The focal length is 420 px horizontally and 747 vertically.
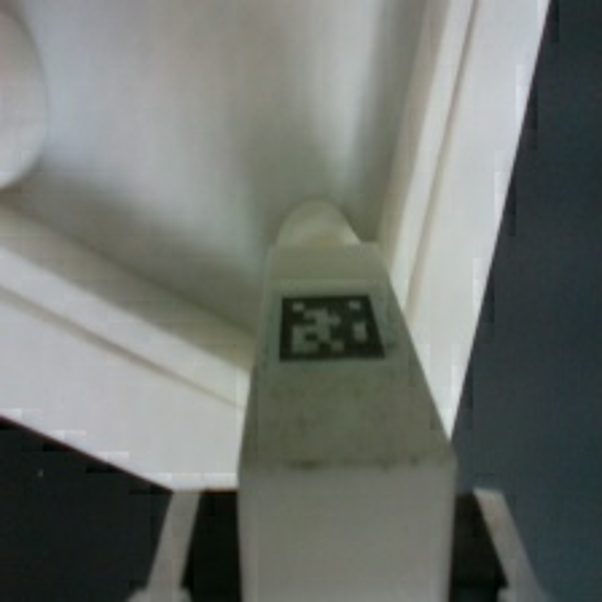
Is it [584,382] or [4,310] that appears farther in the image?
[584,382]

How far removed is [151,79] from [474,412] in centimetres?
14.2

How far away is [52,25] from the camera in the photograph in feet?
0.472

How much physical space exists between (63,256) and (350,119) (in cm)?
10.2

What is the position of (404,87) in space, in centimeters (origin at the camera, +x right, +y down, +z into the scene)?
(3.5, -4.2, 15.2)

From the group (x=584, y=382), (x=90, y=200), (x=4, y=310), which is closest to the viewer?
(x=4, y=310)

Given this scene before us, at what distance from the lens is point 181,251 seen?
0.156 m

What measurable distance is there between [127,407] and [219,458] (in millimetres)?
30

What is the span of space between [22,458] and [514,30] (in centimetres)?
19.1

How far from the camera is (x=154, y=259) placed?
15.6cm

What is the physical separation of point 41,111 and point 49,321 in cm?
4.3

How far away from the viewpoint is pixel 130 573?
6.76 inches

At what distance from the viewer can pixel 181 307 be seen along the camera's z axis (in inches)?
6.02

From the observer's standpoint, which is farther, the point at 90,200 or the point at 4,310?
the point at 90,200

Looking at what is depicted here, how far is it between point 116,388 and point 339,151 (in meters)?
0.087

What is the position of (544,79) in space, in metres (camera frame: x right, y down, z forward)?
(0.088, -0.045, 0.156)

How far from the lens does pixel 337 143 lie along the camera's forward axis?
0.154 m

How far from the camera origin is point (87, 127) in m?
0.149

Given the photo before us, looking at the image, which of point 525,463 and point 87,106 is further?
point 525,463

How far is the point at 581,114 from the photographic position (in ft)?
0.522

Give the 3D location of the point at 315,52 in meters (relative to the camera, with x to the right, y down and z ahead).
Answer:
(0.004, -0.048, 0.149)

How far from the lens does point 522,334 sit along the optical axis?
16.9 centimetres

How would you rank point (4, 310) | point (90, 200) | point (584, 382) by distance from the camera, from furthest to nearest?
point (584, 382)
point (90, 200)
point (4, 310)
